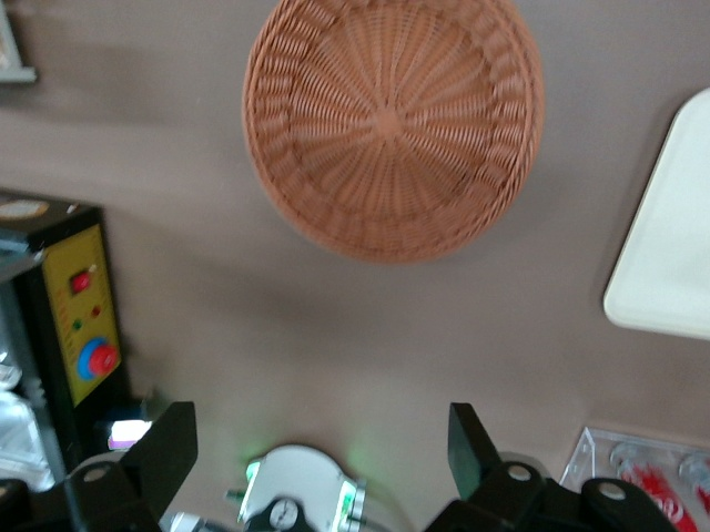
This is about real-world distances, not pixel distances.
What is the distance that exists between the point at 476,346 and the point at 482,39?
0.361 meters

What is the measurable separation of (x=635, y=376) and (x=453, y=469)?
0.531 meters

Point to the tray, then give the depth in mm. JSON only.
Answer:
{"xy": [676, 254], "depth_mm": 479}

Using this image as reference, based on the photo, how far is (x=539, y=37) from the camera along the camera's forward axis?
1.354 feet

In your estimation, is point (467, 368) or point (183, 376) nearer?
point (467, 368)

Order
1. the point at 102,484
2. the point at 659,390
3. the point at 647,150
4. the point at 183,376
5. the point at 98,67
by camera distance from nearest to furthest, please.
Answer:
the point at 102,484 < the point at 647,150 < the point at 98,67 < the point at 659,390 < the point at 183,376

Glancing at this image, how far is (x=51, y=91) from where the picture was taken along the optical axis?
50.8cm

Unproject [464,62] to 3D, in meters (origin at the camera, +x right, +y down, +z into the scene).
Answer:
(0.105, -0.208, 0.425)

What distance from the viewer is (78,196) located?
22.12 inches

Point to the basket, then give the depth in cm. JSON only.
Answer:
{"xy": [394, 122], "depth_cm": 45.9}

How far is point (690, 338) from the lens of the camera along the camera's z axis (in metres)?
0.520

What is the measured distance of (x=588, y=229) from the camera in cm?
48.4

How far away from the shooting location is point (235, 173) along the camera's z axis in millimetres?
517

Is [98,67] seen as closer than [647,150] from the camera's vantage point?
No

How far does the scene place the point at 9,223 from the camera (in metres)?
0.477

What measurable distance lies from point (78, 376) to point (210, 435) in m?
0.239

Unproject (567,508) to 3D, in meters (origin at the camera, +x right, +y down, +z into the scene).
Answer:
(0.048, 0.055, 0.099)

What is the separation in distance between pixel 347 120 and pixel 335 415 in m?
0.428

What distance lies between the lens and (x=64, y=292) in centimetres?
51.7
